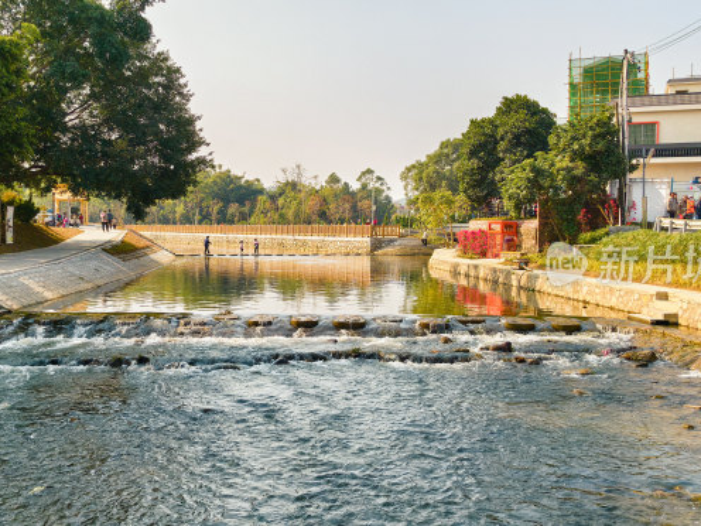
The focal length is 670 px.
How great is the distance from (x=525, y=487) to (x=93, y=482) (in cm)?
517

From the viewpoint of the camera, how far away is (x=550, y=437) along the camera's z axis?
10044mm

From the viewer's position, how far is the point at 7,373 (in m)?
13.0

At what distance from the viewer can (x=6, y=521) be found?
6.83m

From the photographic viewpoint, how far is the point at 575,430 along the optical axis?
410 inches

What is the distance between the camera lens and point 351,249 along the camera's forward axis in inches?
2623

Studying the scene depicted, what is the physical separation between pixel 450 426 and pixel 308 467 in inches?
108

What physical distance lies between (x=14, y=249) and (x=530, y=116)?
3638cm

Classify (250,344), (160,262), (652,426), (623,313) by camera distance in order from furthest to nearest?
(160,262) → (623,313) → (250,344) → (652,426)

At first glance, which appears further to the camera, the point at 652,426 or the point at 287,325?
the point at 287,325

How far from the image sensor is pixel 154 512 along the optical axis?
7239 millimetres

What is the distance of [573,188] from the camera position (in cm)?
3220

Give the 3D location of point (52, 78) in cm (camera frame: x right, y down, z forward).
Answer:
(-1457, -904, 3198)

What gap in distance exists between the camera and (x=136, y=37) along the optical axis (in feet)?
120

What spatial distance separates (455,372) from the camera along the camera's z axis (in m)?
14.0

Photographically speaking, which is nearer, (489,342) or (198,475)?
(198,475)

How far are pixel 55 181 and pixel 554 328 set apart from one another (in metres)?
34.0

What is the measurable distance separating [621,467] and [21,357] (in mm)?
11966

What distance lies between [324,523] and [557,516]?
98.8 inches

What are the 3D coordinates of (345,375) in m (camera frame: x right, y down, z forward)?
(-0.11, 2.26, 13.58)

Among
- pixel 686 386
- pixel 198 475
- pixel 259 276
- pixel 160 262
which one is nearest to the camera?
pixel 198 475

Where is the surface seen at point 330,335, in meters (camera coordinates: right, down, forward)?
(-0.54, 1.86, 17.20)

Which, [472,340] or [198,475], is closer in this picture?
[198,475]
